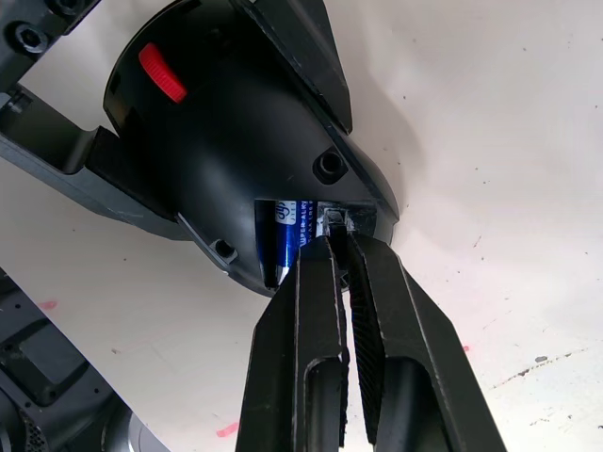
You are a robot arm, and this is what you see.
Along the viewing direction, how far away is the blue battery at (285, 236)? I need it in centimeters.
12 centimeters
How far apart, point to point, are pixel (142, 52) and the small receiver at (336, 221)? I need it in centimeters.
8 centimeters
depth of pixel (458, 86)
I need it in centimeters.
12 centimeters
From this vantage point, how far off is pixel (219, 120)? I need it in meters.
0.10 meters
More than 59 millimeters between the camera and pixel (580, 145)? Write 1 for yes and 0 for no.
1
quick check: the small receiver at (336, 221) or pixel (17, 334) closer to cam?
the small receiver at (336, 221)
